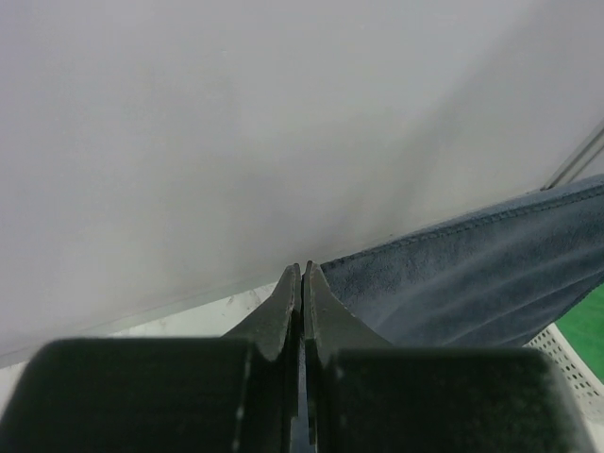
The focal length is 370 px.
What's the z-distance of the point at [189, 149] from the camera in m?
0.33

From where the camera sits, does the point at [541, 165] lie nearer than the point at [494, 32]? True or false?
false

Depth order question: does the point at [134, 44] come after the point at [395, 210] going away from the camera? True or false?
false

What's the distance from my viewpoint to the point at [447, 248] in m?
0.19

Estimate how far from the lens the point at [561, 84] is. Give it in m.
0.50

